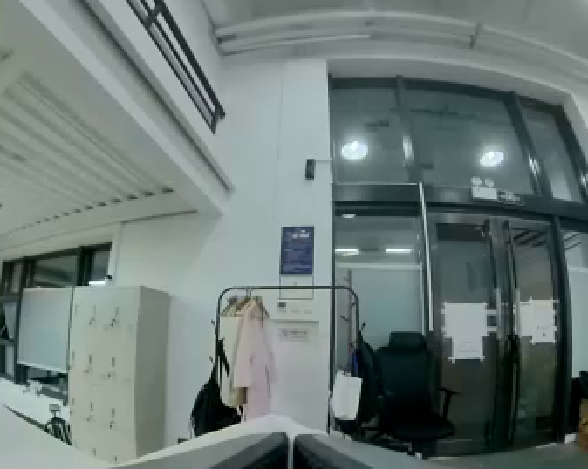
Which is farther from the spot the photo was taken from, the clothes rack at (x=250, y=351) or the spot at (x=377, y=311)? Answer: The spot at (x=377, y=311).
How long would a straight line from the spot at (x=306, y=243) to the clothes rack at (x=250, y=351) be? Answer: Around 115 centimetres.
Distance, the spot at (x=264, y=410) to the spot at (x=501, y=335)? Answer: Around 238 centimetres.
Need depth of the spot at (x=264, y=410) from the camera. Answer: Around 163 centimetres.
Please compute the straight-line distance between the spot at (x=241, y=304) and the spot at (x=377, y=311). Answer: Around 139 centimetres.
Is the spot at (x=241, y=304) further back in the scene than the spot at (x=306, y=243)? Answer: No.
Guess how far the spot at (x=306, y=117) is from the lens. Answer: Around 297 centimetres.
